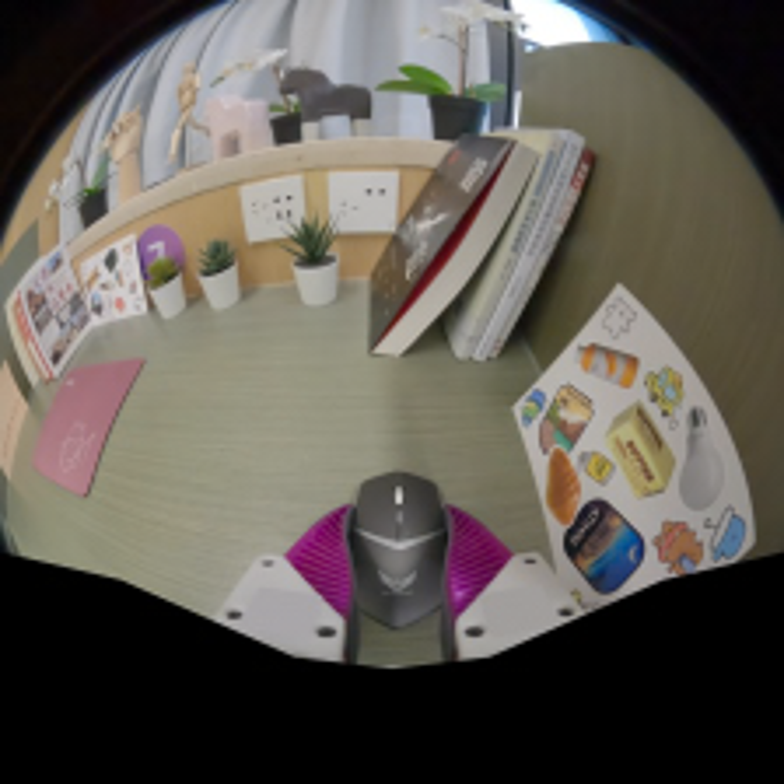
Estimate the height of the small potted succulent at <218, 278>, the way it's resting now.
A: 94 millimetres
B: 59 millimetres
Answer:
A: 94 millimetres
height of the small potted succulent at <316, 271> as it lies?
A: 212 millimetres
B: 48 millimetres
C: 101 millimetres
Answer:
C: 101 millimetres
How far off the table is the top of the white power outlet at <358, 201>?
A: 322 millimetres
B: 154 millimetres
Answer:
B: 154 millimetres
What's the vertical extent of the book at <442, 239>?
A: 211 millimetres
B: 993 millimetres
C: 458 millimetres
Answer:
A: 211 millimetres
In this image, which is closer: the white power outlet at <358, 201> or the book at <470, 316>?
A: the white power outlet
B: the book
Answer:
B: the book
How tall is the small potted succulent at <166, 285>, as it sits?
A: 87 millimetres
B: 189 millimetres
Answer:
A: 87 millimetres
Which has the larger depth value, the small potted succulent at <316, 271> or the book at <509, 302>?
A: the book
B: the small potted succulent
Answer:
B: the small potted succulent
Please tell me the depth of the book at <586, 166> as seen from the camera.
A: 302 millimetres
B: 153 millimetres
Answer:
B: 153 millimetres
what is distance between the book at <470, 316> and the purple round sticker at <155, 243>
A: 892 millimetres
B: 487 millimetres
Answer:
B: 487 millimetres
